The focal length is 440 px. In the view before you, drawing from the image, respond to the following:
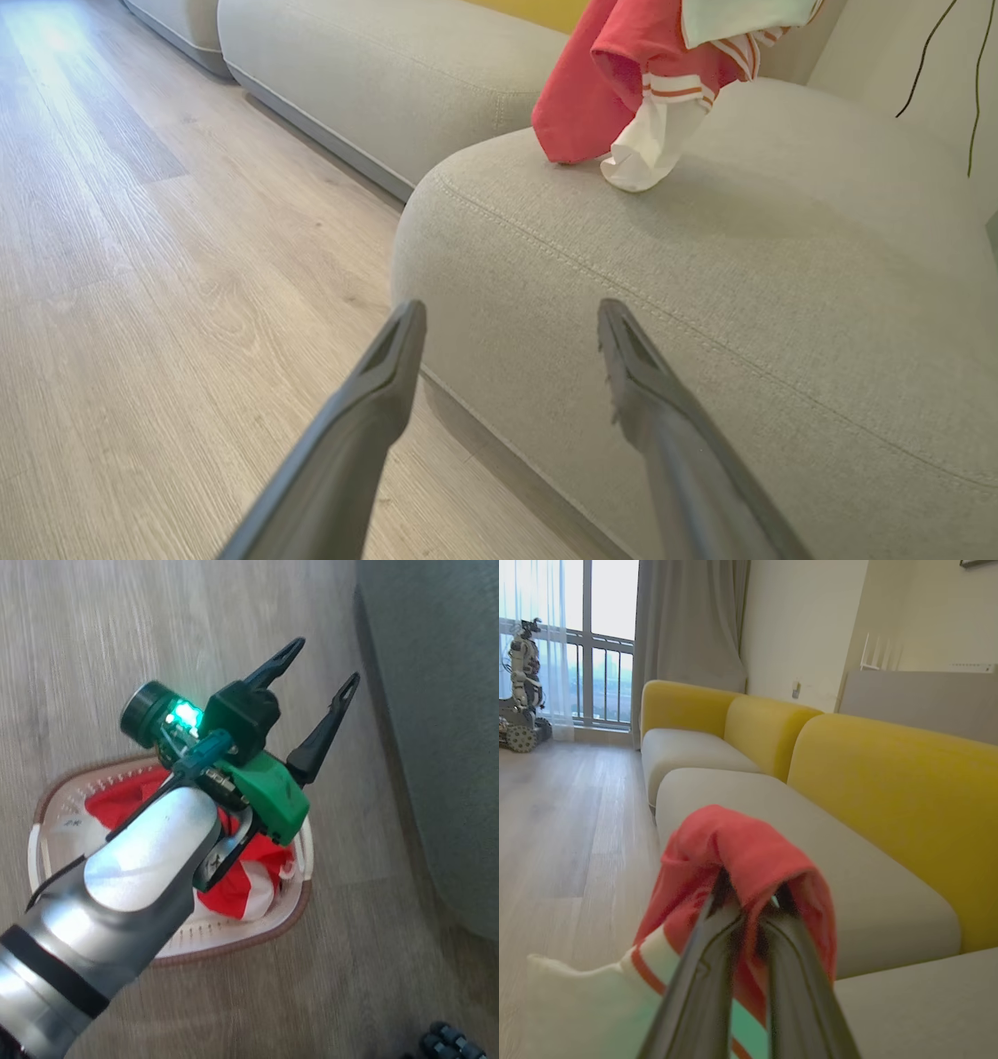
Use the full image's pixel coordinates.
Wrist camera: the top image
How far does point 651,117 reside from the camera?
0.311 m

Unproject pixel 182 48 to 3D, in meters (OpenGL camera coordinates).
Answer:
(-1.105, 0.809, -1.486)

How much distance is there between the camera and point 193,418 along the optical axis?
1.837ft

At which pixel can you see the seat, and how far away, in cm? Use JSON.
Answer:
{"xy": [756, 292], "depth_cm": 30.4}

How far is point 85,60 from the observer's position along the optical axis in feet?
4.816

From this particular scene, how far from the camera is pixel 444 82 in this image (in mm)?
704

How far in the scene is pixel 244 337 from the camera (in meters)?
0.666

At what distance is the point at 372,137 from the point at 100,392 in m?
0.589

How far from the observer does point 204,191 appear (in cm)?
94.4

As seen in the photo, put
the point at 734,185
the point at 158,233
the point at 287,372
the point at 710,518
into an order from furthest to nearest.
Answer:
the point at 158,233 → the point at 287,372 → the point at 734,185 → the point at 710,518

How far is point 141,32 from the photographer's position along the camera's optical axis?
5.789 ft

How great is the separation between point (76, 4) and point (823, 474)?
320.9 cm

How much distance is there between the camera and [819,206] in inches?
15.48

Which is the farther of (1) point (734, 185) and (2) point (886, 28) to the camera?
(2) point (886, 28)

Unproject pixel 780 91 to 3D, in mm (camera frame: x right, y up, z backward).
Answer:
(600, 403, -863)

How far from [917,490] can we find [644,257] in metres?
0.216

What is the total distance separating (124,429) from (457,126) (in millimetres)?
601

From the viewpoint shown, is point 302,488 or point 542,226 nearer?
point 302,488
